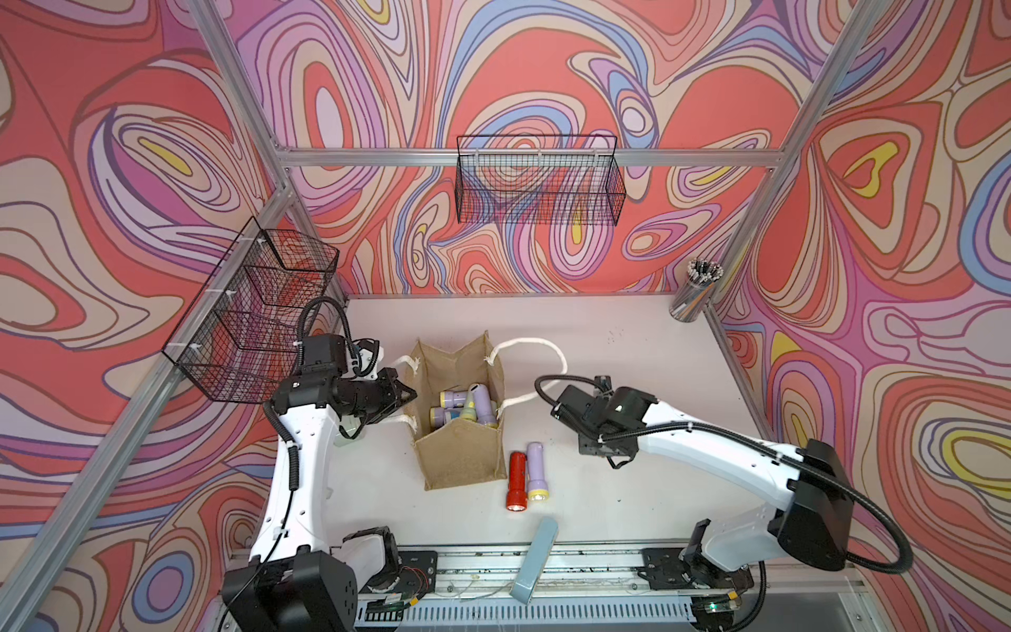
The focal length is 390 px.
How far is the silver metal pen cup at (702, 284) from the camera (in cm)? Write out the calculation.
Actual size ≈ 13.8 cm
Edge pixels: (698, 308), (706, 260)
Size in the image = √((706 - 698)² + (308 - 260)²) = 49 px
Distance = focal length · actual size / size in the image = 390 · 13.8 / 49 = 109.8 cm
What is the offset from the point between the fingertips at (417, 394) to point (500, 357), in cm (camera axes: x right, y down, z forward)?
16.1, -7.1, 3.7
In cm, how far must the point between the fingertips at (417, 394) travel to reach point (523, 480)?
30.5
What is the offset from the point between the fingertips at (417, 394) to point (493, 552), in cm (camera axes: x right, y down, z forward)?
14.7, 32.7, 3.0
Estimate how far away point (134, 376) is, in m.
0.59
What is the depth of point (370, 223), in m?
1.06
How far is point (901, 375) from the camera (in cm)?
65.0
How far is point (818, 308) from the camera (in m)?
0.82
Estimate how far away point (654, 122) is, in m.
0.88
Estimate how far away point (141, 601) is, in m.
0.59
